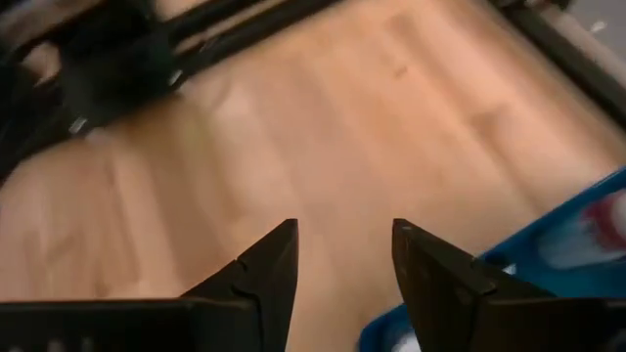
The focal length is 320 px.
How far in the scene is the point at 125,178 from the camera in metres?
0.319

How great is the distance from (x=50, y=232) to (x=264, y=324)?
35.4 cm

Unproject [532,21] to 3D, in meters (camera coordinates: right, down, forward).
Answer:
(0.210, -0.153, 0.306)

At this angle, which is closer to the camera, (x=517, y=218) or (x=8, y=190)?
(x=517, y=218)

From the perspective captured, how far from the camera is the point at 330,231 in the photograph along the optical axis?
26.5 cm

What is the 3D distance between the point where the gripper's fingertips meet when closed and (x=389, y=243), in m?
0.156

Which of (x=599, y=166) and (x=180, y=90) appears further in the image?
(x=180, y=90)

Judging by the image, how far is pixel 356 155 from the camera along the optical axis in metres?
0.287

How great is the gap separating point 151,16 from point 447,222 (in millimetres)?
342

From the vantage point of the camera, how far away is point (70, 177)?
13.02 inches

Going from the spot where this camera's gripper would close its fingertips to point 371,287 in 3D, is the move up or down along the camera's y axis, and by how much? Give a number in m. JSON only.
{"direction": "down", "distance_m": 0.066}

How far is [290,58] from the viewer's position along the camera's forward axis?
0.342 m

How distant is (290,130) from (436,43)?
17.2 cm

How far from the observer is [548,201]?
0.808ft

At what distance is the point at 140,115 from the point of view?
1.134ft

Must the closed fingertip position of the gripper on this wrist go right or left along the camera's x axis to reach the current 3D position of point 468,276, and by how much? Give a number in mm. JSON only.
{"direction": "right", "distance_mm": 21}

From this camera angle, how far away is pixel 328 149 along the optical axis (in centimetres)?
29.4

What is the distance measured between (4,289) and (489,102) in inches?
18.91

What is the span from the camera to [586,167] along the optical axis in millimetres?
251

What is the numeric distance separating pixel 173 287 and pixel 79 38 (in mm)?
244

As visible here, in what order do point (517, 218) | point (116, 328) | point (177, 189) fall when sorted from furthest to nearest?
point (177, 189)
point (517, 218)
point (116, 328)

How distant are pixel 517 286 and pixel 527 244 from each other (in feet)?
0.697

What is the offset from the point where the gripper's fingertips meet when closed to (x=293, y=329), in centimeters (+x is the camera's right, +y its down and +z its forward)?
(-2.8, 9.7, 13.3)

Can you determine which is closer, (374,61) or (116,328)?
(116,328)

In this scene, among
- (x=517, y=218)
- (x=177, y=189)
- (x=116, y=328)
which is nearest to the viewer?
(x=116, y=328)

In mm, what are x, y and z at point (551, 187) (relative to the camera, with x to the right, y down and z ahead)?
(186, 8, 250)

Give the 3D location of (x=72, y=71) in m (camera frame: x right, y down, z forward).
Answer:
(-0.227, -0.098, 0.292)
